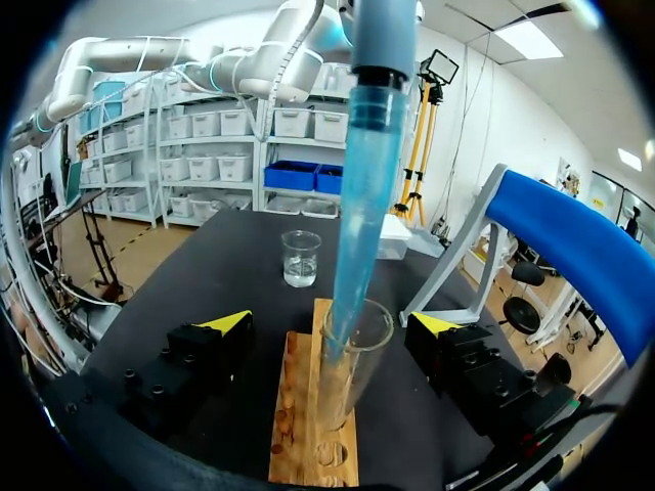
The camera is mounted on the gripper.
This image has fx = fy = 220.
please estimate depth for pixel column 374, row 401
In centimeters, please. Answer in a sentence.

Pixel column 374, row 401 appears at a camera distance of 19.8 centimeters.

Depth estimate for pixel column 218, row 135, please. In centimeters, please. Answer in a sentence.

From the viewpoint of this photo, pixel column 218, row 135 is 162.5 centimeters away.

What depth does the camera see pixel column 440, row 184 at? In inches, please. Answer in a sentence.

Relative to the camera, pixel column 440, row 184 sits at a depth of 88.6 inches.

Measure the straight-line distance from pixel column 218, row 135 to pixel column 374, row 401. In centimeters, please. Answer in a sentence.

The distance from pixel column 218, row 135 to pixel column 374, row 401 is 213.1 centimeters.

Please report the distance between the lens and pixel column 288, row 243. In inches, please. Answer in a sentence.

Seen from the camera, pixel column 288, row 243 lies at a depth of 14.2 inches.

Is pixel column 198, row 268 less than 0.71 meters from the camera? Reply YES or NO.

YES

